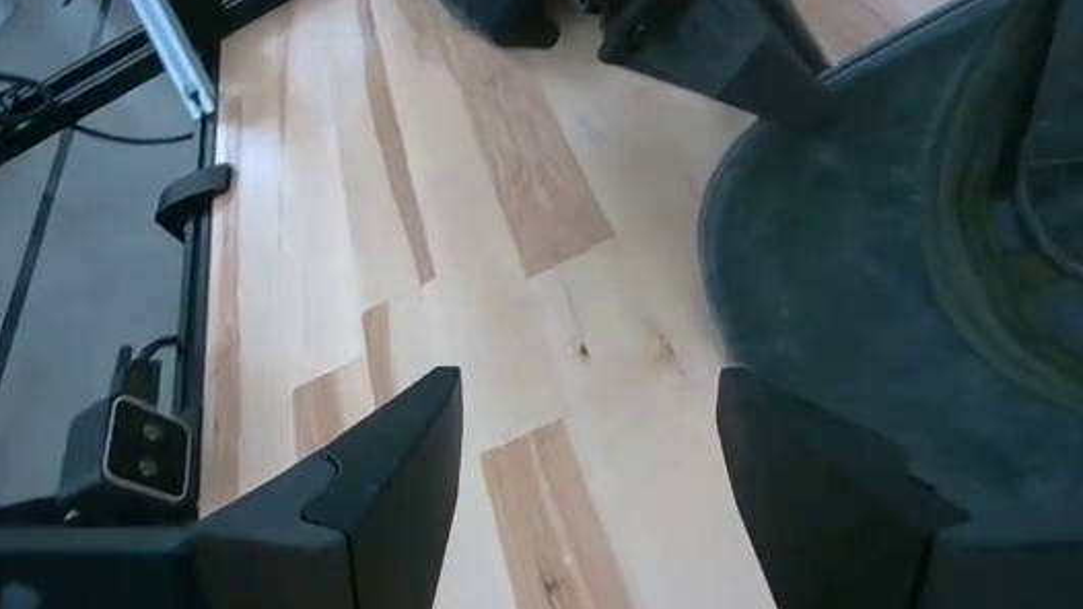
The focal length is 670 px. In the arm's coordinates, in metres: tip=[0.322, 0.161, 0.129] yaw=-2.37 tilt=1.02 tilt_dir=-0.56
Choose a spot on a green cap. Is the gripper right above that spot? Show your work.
Green cap: pixel (896, 254)
Spot straight below the gripper: (715, 570)
Error right in the image ≈ 0.079 m
Error up in the image ≈ 0.090 m
Image right, in the arm's axes = (cos(yaw), sin(yaw)) = (cos(-2.37), sin(-2.37)) = (-0.717, -0.697)
Image up, in the arm's axes = (-sin(yaw), cos(yaw)) = (0.697, -0.717)
Move = error right × image right + error up × image up = 0.079 × (-0.717, -0.697) + 0.090 × (0.697, -0.717) = (0.006, -0.120) m
Goal = tip + move = (0.322, 0.161) + (0.006, -0.120) = (0.328, 0.041) m
Distance to move = √(0.006² + (-0.120)²) = 0.120 m
Lined up (within 0.02 m)? 0.120 ≥ 0.02, so no
